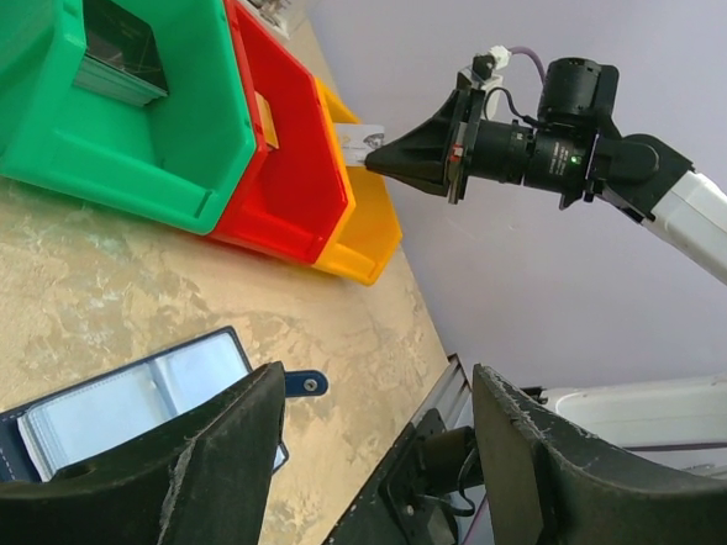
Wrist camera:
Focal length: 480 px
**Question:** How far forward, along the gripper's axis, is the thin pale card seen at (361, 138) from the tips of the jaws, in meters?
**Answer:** roughly 0.361 m

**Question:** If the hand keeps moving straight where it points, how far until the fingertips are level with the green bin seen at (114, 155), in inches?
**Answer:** roughly 5.3 in

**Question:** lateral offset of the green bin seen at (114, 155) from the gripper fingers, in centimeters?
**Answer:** left by 13.8 cm

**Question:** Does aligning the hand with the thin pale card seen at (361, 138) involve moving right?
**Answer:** nope

